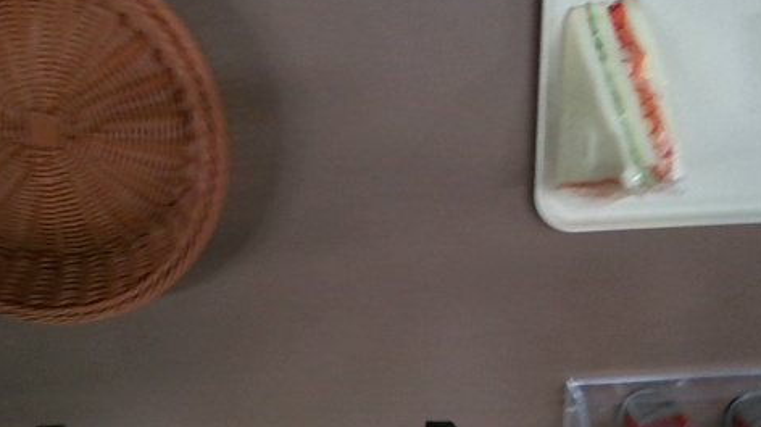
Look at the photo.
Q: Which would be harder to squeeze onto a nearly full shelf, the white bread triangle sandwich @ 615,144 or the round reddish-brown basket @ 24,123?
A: The round reddish-brown basket.
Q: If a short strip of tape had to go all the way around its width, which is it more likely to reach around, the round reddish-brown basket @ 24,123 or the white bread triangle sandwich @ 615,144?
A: The white bread triangle sandwich.
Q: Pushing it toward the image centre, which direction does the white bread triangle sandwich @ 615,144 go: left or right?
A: Left.
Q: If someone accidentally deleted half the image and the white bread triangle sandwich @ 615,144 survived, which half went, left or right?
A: Left.
